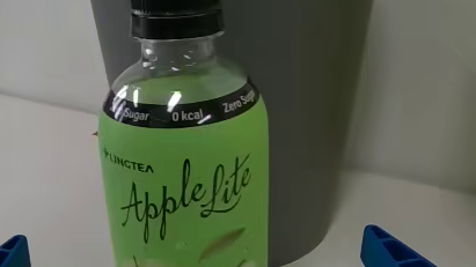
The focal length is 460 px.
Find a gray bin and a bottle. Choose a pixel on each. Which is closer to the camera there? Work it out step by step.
Gray bin: at (297, 1), depth ≈ 23.0 cm
Bottle: at (183, 150), depth ≈ 14.0 cm
Depths: 14.0 < 23.0
Answer: bottle
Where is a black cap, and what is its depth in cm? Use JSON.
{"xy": [169, 1], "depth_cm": 13.9}
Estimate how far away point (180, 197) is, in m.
0.145
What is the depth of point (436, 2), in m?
0.348
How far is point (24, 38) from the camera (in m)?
0.604
